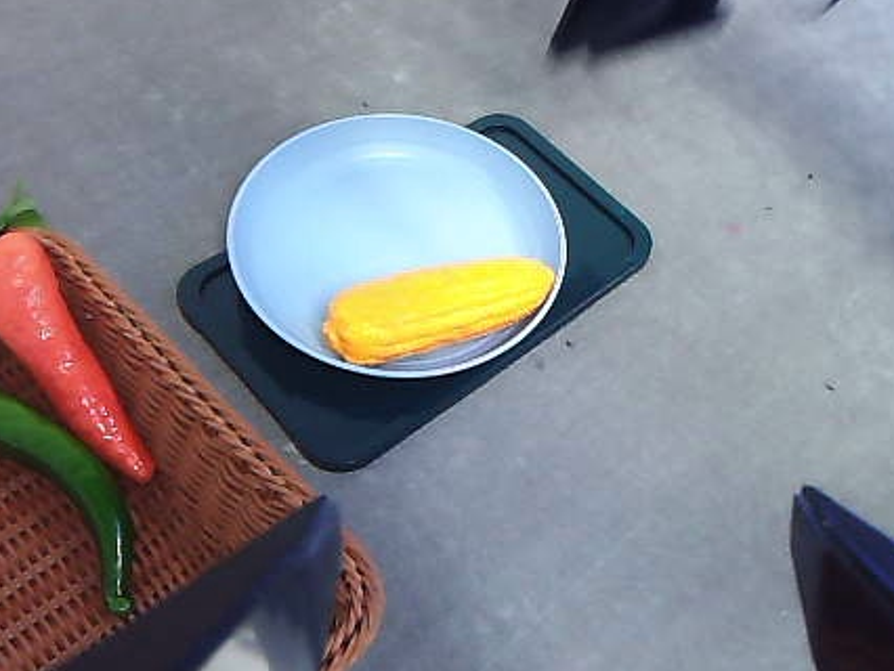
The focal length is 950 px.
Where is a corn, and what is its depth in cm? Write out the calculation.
Pixel: (439, 309)
Edges: (323, 335), (557, 277)
Apparent span = sqrt((557 - 323)**2 + (335 - 277)**2) = 241 px
Actual span ~ 14.4 cm
Depth = focal length * actual span / apparent span = 950 * 14.4 / 241 = 56.8 cm
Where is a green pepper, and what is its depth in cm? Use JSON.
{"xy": [30, 447], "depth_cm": 45.3}
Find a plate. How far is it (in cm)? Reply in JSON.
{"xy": [368, 206], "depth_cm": 62.9}
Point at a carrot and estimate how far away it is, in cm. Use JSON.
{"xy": [53, 340], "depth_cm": 46.9}
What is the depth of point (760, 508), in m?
0.544
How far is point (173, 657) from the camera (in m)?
0.083
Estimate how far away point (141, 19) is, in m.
0.704
